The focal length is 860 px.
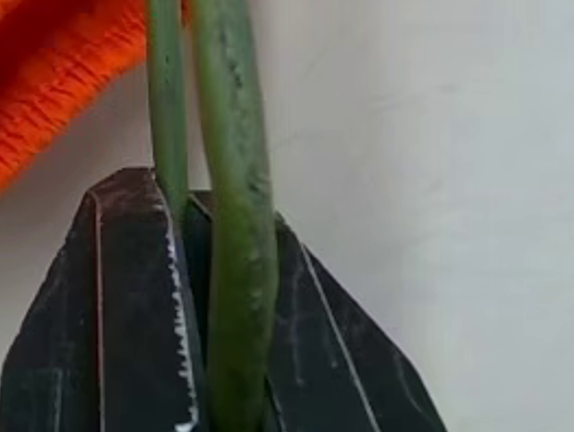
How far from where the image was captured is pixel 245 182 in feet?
0.22

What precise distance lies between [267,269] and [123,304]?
0.037 ft

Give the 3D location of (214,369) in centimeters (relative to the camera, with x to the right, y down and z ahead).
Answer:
(-0.5, 1.1, 6.5)

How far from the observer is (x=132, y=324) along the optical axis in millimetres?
65

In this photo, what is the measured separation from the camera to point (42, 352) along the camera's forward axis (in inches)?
2.56

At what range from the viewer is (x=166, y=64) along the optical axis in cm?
8.5

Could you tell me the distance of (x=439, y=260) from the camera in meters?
0.17

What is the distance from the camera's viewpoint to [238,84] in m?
0.06

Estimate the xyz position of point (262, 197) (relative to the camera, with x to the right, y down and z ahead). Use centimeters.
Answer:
(-0.2, -0.1, 6.7)

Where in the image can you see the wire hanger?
(210, 1)

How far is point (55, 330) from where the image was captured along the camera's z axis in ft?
0.22

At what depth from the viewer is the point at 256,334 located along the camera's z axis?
0.214 feet
